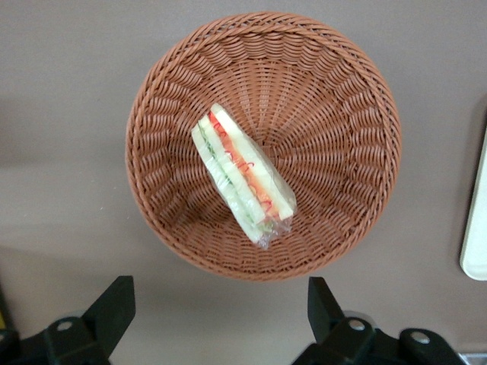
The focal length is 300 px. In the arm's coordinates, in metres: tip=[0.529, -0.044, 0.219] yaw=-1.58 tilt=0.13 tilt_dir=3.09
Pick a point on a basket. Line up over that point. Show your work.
Basket: at (335, 106)
Spot straight below the gripper: (231, 209)
Error right in the picture ≈ 0.115 m
Error up in the picture ≈ 0.086 m
Picture right, in the arm's axes = (cos(yaw), sin(yaw)) = (cos(-1.58), sin(-1.58)) = (-0.009, -1.000)
Picture up, in the arm's axes = (-sin(yaw), cos(yaw)) = (1.000, -0.009)
Move = error right · picture right + error up · picture up = 0.115 · (-0.009, -1.000) + 0.086 · (1.000, -0.009) = (0.085, -0.116) m
New position = tip + move = (0.529, -0.044) + (0.085, -0.116) = (0.614, -0.160) m
Distance to move = √(0.085² + (-0.116)²) = 0.144 m
Lined up to begin with (within 0.02 m)? 0.144 ≥ 0.02, so no
